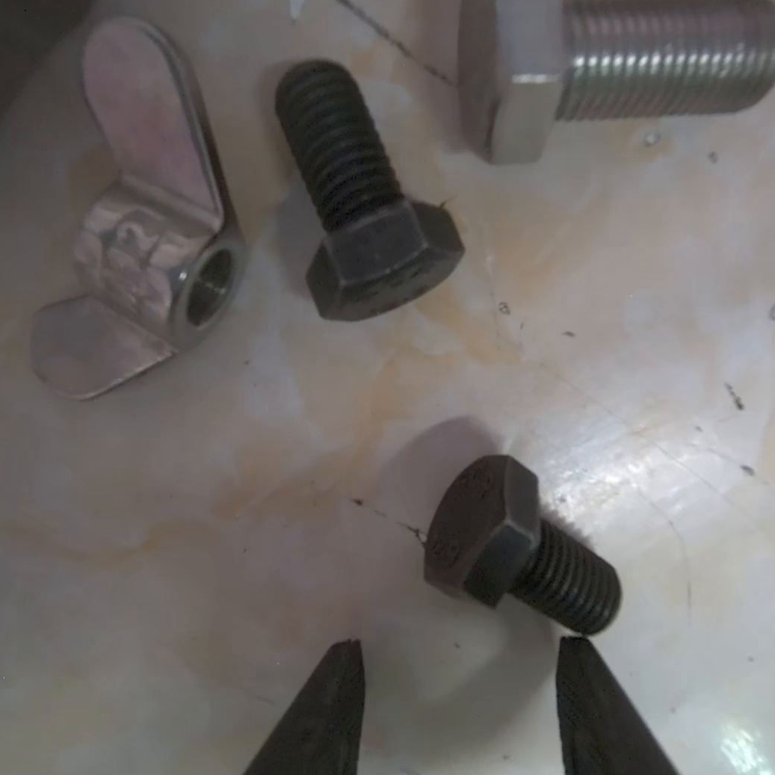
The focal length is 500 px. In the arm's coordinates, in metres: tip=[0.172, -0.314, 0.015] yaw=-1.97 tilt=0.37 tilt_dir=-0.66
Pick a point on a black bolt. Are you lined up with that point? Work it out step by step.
Black bolt: pixel (522, 553)
Spot straight below the gripper: (449, 664)
Offset right in the image: about 0.009 m
Offset up in the image: about 0.030 m
Image right, in the arm's axes = (cos(yaw), sin(yaw)) = (cos(-1.97), sin(-1.97)) = (-0.389, -0.921)
Image up, in the arm's axes = (-sin(yaw), cos(yaw)) = (0.921, -0.389)
Move = offset right * image right + offset up * image up = 0.009 * (-0.389, -0.921) + 0.030 * (0.921, -0.389) = (0.024, -0.020) m
New position = tip + move = (0.172, -0.314) + (0.024, -0.020) = (0.196, -0.334) m
Distance to move = sqrt(0.024^2 + (-0.020)^2) = 0.031 m
Lined up (within 0.02 m)? 0.031 >= 0.02, so no
